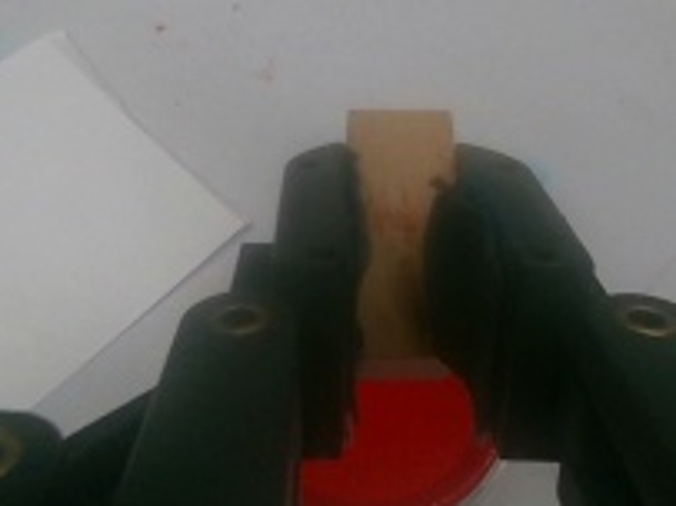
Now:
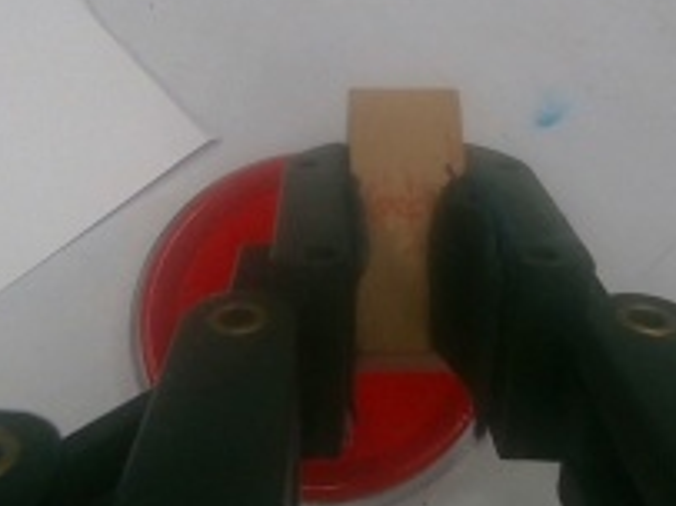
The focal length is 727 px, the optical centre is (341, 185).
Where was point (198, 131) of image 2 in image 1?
[233, 216]
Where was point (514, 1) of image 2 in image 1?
[494, 82]
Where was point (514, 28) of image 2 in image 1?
[496, 106]
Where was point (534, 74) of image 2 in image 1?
[517, 147]
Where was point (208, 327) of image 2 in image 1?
on the gripper
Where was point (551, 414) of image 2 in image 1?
on the gripper
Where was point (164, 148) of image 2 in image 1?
[204, 234]
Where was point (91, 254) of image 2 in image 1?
[150, 335]
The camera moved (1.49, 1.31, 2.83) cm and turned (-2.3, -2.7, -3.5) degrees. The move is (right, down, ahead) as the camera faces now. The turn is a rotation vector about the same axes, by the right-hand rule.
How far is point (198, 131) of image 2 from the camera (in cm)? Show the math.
In image 1: (233, 216)
Lens distortion: small
With the camera's turn undone = (233, 216) rotated by (2.3, 2.7, 3.5) degrees = (267, 181)
Disparity in x = 267 - 198 = 69 px
Pixels from centre = 267 - 341 = -74 px
Depth = (focal length · move right - pixels from centre · move ahead) / disparity = (727 · 1.49 - (-74) · 2.83) / 69 = (1083.23 - (-209.42)) / 69 = 1292.65 / 69 = 18.7 cm
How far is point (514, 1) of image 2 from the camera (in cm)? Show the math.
In image 1: (494, 82)
Lens distortion: small
With the camera's turn undone = (494, 82) rotated by (2.3, 2.7, 3.5) degrees = (538, 61)
Disparity in y = 61 - 1 = 60 px
Pixels from centre = 61 - 185 = -124 px
Depth = (focal length · move down - pixels from centre · move ahead) / disparity = (727 · 1.31 - (-124) · 2.83) / 60 = (952.37 - (-350.92)) / 60 = 1303.29 / 60 = 21.7 cm
